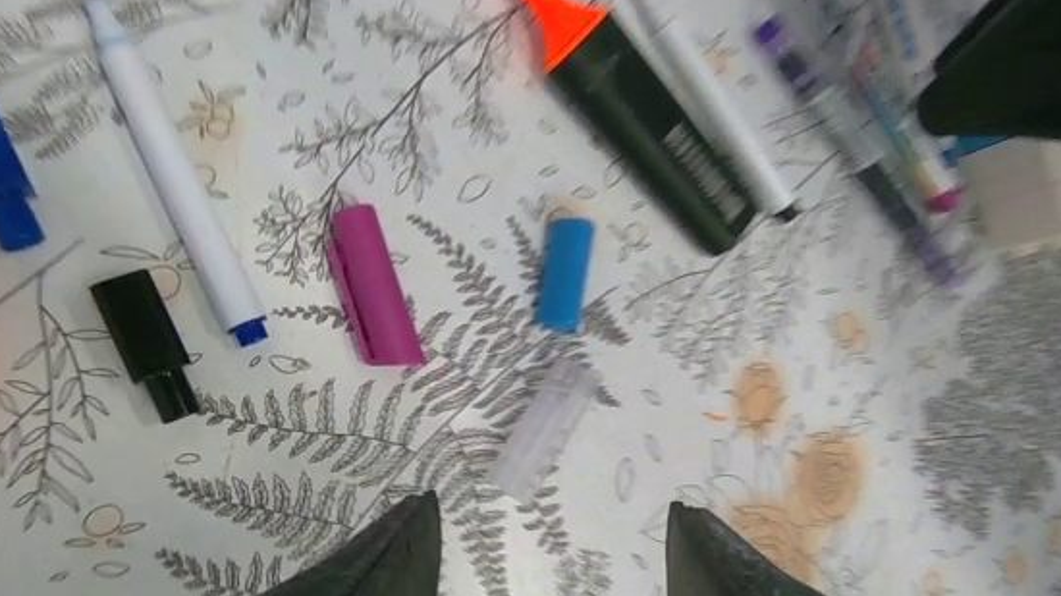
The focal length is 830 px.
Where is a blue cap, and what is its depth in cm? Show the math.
Pixel: (562, 296)
Edge pixels: (557, 328), (573, 219)
Apparent span = √((573 - 557)² + (328 - 219)²) = 110 px
Physical span ≈ 3.1 cm
Depth = focal length × physical span / apparent span = 830 × 3.1 / 110 = 23.4 cm
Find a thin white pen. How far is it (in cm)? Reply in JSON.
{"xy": [220, 272], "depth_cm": 19.1}
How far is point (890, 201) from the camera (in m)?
0.293
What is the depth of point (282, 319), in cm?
20.4
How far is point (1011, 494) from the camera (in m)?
0.315
